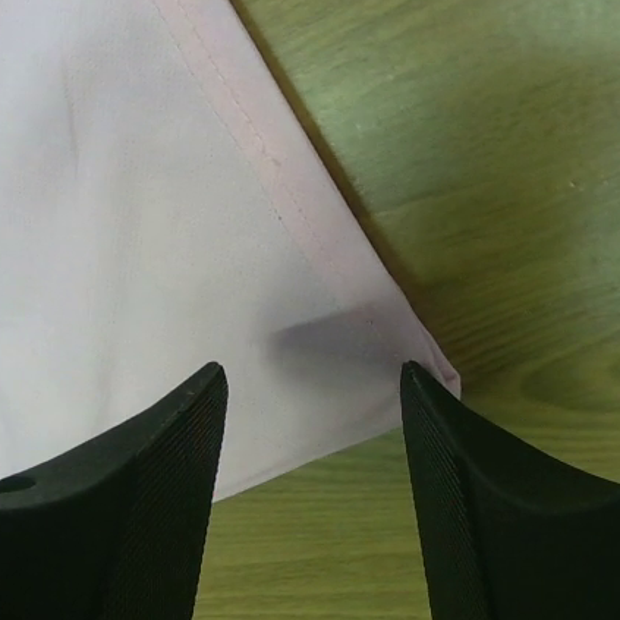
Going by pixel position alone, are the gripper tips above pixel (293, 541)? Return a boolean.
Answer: true
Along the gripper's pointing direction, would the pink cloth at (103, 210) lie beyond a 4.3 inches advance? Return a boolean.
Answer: false
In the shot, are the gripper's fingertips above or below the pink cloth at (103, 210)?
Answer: below
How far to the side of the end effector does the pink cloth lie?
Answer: left by 2.4 inches
